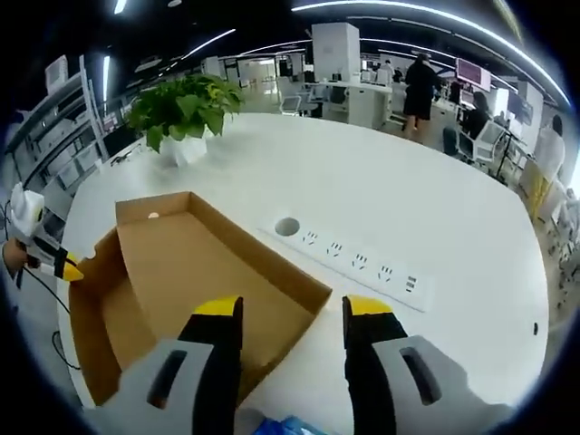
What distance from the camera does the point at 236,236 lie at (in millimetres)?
253

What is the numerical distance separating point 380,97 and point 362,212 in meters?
2.85

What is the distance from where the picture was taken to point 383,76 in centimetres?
345.4

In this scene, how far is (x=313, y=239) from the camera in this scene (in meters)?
0.29

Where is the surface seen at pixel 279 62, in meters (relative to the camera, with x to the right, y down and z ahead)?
(-0.358, -4.612, 4.460)

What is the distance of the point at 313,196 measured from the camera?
36.7cm

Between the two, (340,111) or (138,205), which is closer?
(138,205)

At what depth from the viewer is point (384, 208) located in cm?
32.6

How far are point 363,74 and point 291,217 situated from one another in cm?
521.8

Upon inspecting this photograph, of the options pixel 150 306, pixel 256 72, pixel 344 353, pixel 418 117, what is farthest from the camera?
pixel 256 72

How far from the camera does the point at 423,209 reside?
31.6 centimetres

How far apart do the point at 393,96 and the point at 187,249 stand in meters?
2.93

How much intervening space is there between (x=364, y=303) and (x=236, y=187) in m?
0.38

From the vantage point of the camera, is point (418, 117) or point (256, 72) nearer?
point (418, 117)

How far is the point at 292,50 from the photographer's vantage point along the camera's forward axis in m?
4.07

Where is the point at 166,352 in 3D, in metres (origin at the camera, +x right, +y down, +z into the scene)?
(-0.049, 0.054, 0.048)

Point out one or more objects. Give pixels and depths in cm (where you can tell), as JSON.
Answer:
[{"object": "blue soft pack", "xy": [276, 426]}, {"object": "power strip", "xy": [349, 263], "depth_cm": 25.3}]

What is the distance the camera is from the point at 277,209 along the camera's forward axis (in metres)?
0.35
